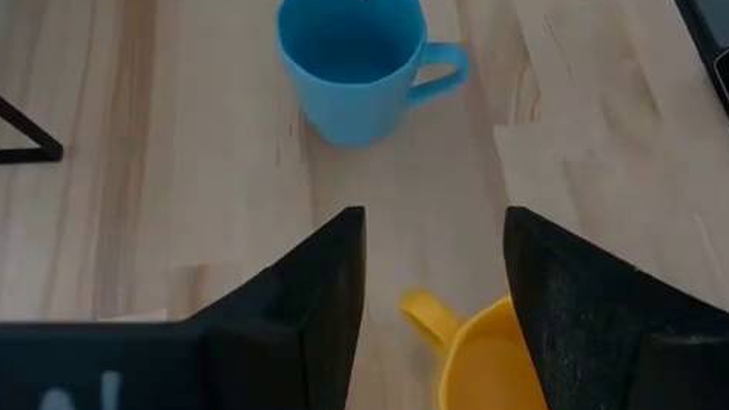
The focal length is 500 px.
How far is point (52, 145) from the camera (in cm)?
33.4
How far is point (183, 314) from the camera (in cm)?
30.8
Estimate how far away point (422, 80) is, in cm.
38.9
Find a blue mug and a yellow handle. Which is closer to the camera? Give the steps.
Blue mug: at (355, 48), depth ≈ 36.1 cm
Yellow handle: at (430, 317), depth ≈ 24.1 cm
Compare the depths: 24.1 < 36.1
Answer: yellow handle
